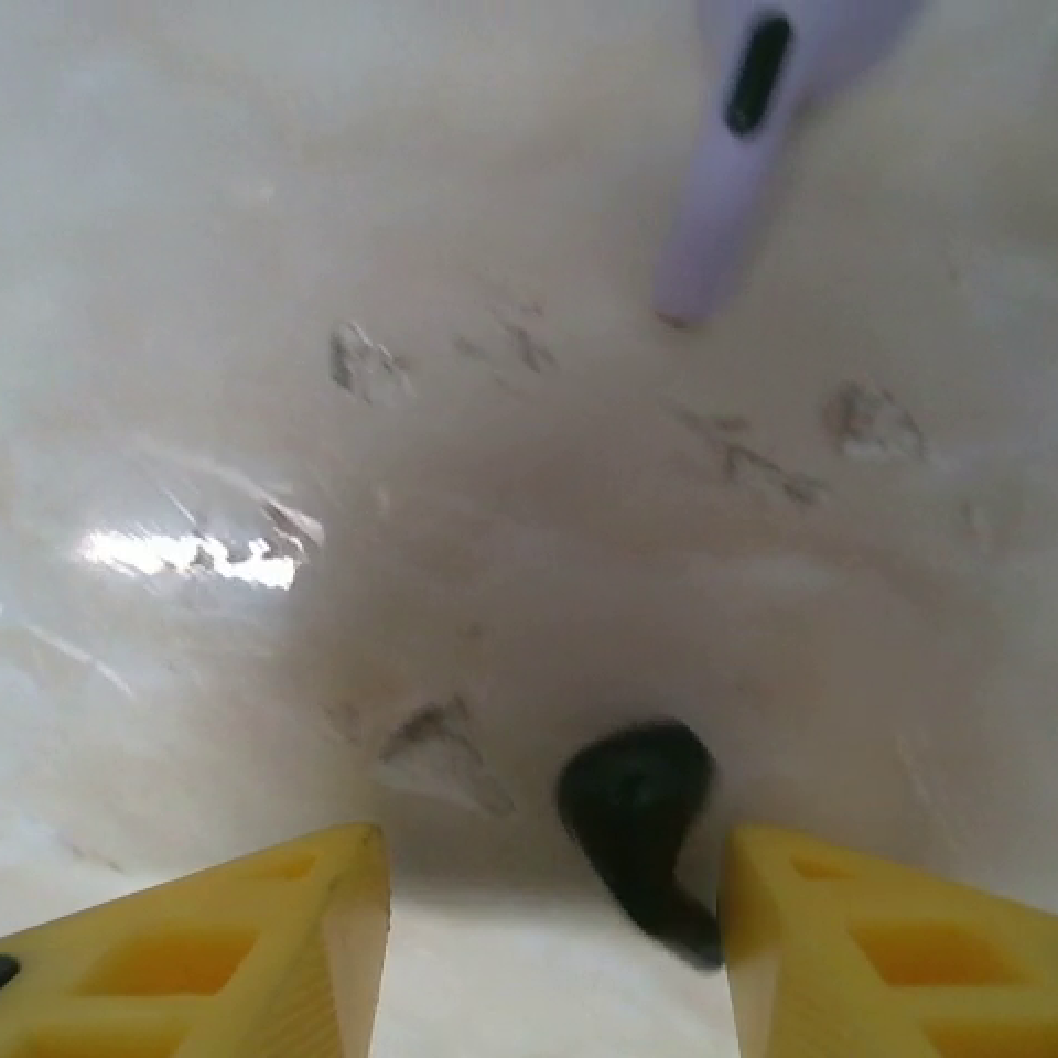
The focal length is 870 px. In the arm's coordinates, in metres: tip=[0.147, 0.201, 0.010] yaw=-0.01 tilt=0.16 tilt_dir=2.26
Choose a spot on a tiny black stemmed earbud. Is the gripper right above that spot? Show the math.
Tiny black stemmed earbud: at (638, 827)
Where the gripper would land: (558, 841)
Error right in the image ~ 0.008 m
Error up in the image ~ 0.005 m
Image right, in the arm's axes = (cos(yaw), sin(yaw)) = (cos(-0.01), sin(-0.01)) = (1.000, -0.010)
Image up, in the arm's axes = (-sin(yaw), cos(yaw)) = (0.010, 1.000)
Move = error right * image right + error up * image up = 0.008 * (1.000, -0.010) + 0.005 * (0.010, 1.000) = (0.008, 0.005) m
New position = tip + move = (0.147, 0.201) + (0.008, 0.005) = (0.155, 0.206) m
Length of the move = sqrt(0.008**2 + 0.005**2) = 0.009 m
Lined up (within 0.02 m)? 0.009 < 0.02, so yes
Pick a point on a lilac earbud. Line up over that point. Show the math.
Lilac earbud: at (726, 199)
Where the gripper would land: (558, 841)
Error right in the image ~ 0.013 m
Error up in the image ~ 0.067 m
Image right, in the arm's axes = (cos(yaw), sin(yaw)) = (cos(-0.01), sin(-0.01)) = (1.000, -0.010)
Image up, in the arm's axes = (-sin(yaw), cos(yaw)) = (0.010, 1.000)
Move = error right * image right + error up * image up = 0.013 * (1.000, -0.010) + 0.067 * (0.010, 1.000) = (0.014, 0.067) m
New position = tip + move = (0.147, 0.201) + (0.014, 0.067) = (0.161, 0.268) m
Length of the move = sqrt(0.014**2 + 0.067**2) = 0.068 m
Lined up before the move (within 0.02 m)? 0.068 >= 0.02, so no
